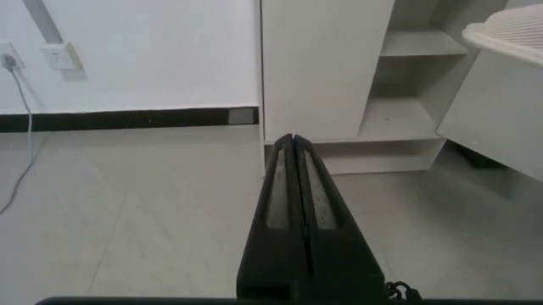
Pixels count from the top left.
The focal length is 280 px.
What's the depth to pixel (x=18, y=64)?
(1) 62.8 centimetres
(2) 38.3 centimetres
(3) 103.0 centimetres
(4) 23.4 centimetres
1

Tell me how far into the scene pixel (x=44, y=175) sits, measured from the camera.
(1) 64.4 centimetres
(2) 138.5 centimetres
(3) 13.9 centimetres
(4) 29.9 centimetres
1

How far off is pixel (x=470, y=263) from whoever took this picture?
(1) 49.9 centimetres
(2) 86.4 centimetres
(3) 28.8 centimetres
1

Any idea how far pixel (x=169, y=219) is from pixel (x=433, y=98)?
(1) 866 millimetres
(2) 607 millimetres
2

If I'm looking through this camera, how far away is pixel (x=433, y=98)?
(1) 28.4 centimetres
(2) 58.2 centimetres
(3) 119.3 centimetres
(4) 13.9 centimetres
2

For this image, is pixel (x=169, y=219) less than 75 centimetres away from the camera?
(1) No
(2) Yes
2

